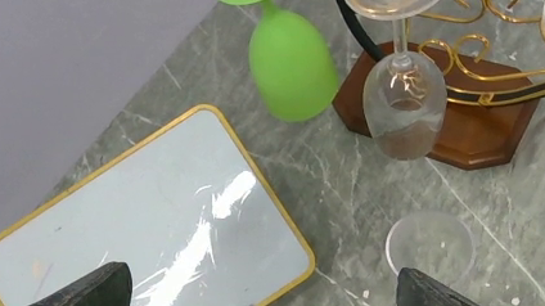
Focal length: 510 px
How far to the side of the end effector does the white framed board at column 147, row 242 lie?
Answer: 12.7 cm left
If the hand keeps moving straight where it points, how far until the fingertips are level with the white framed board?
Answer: 22.7 cm
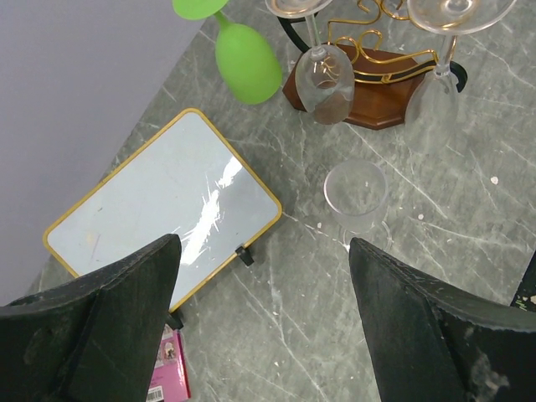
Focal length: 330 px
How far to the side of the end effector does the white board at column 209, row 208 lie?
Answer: 8.9 cm left
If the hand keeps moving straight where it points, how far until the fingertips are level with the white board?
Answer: 22.4 cm
